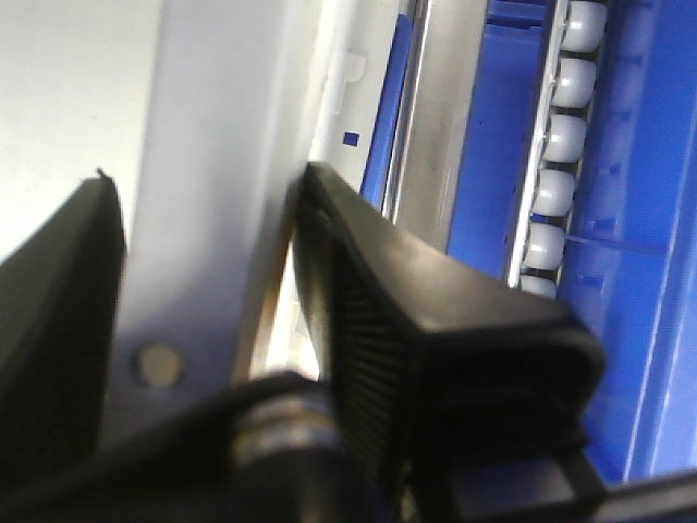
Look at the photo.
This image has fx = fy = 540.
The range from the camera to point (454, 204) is 0.291 metres.
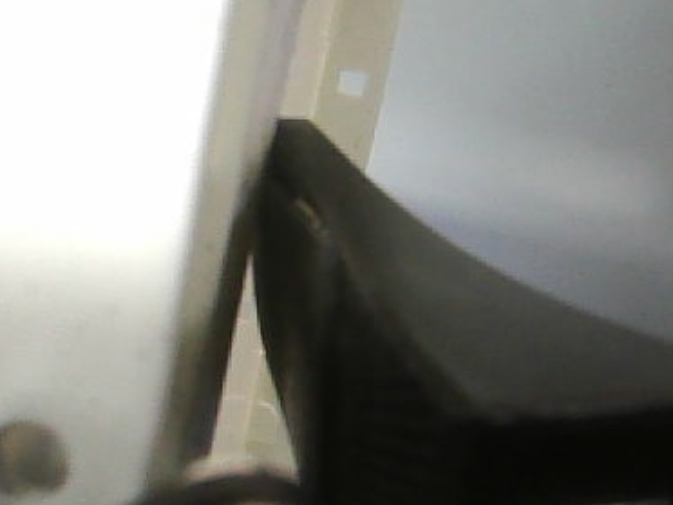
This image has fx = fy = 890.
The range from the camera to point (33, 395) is 0.097 metres.
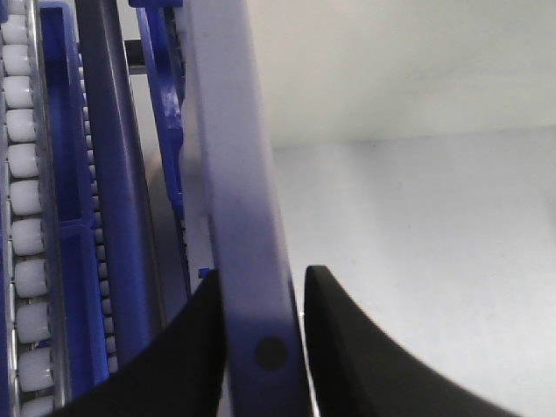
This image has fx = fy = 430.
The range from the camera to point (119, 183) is 0.308 metres.
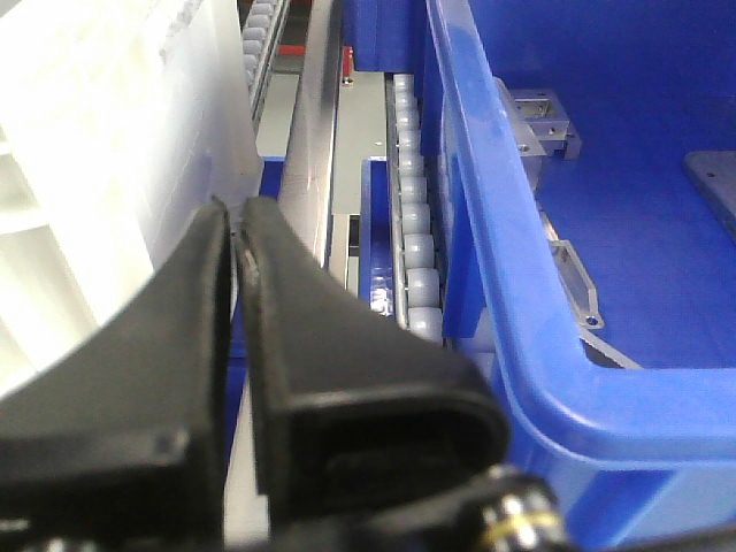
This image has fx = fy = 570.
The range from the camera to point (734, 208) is 0.394 metres.
